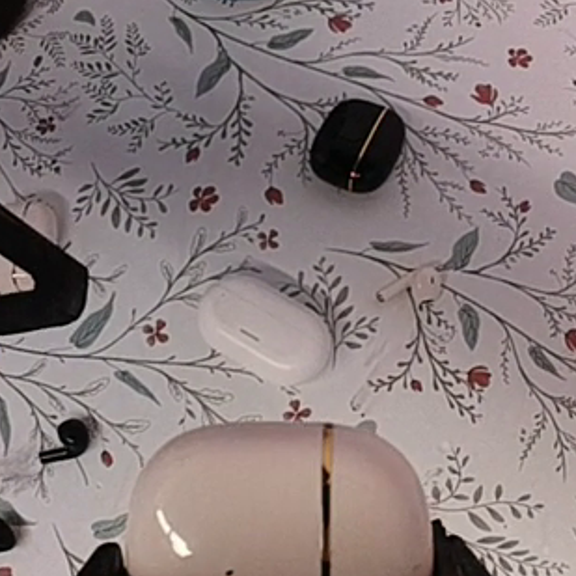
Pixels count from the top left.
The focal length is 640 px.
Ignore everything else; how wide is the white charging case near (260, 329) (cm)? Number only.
3.7
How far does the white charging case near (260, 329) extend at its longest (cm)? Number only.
6.6
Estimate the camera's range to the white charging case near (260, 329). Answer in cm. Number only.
28.7
